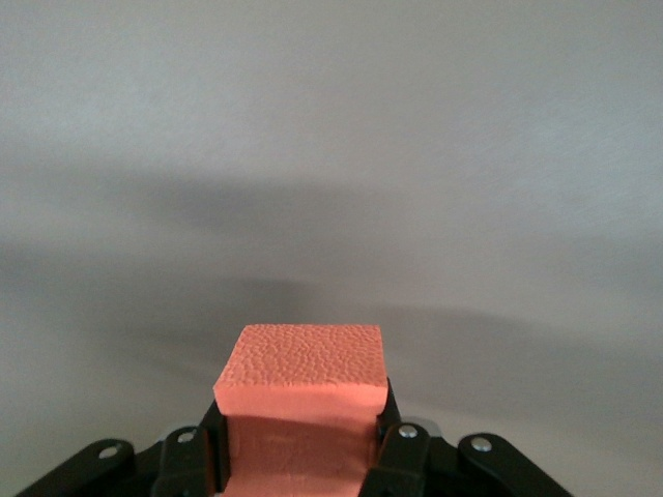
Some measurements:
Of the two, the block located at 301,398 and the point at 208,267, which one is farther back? the point at 208,267
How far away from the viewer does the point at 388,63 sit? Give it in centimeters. 24.1 cm
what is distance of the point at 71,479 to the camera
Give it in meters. 0.095 m
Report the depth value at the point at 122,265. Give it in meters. 0.301 m
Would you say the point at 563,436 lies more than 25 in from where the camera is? no
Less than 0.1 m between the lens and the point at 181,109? no
